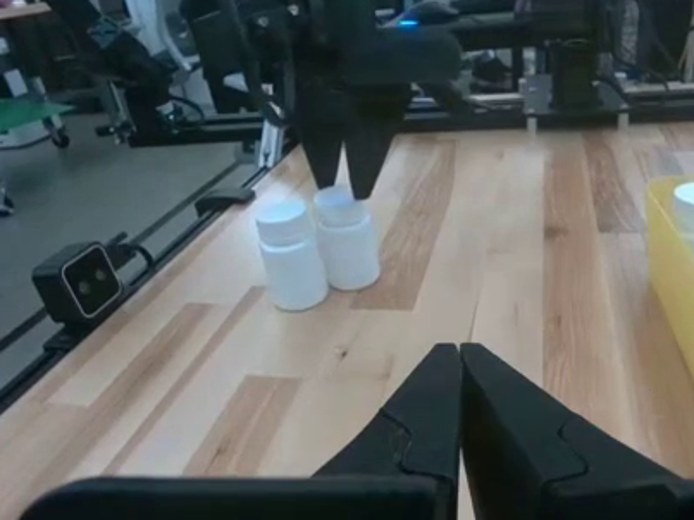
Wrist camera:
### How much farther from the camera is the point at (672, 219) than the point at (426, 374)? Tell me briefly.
Just about 23.1 cm.

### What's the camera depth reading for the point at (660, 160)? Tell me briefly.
53.9 cm, roughly.

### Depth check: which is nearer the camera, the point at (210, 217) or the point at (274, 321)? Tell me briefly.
Should be the point at (274, 321).

